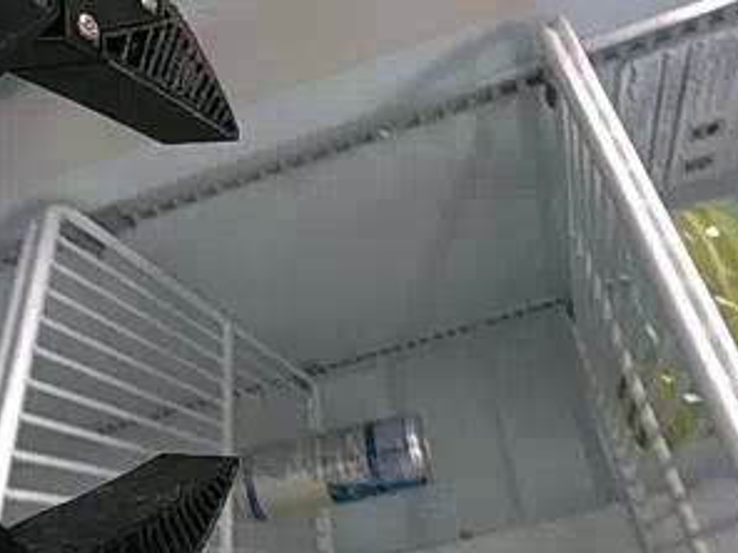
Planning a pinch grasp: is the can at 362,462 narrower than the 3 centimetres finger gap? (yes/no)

no

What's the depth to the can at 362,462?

Roughly 36.5 centimetres from the viewpoint.

